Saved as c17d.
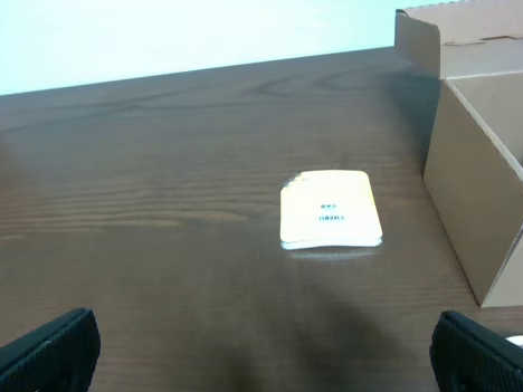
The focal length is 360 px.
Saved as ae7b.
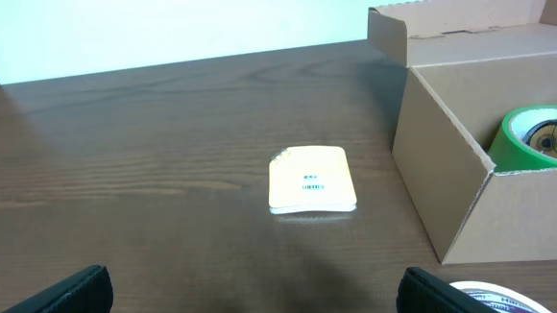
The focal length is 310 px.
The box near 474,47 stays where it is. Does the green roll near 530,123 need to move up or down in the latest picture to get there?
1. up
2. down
1
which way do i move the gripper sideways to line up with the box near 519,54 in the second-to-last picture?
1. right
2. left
1
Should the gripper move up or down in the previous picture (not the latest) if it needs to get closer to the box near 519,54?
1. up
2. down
1
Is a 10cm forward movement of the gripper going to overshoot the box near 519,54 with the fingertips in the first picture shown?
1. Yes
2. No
2
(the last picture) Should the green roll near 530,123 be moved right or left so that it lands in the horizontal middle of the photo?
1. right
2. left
2
